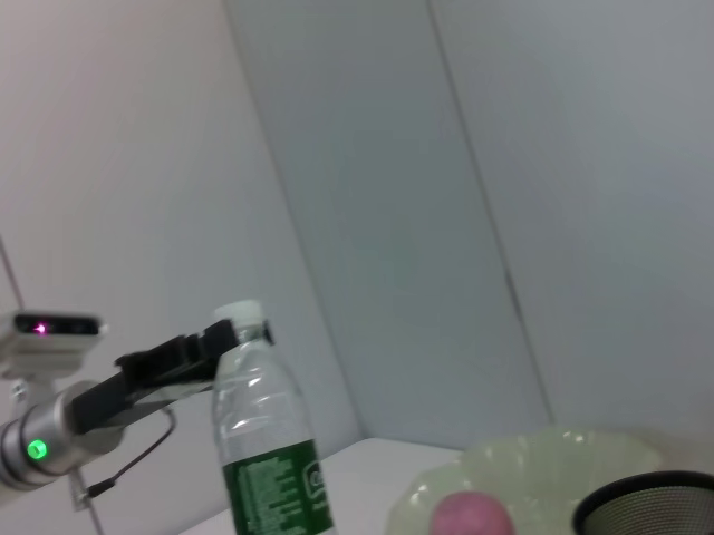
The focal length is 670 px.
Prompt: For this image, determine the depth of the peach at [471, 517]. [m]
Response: 0.522

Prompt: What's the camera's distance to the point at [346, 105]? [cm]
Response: 82.2

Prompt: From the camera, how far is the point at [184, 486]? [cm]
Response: 89.1

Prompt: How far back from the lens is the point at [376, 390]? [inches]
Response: 37.9

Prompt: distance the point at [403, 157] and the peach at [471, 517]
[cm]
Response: 39.9

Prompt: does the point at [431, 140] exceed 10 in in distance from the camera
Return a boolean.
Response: true

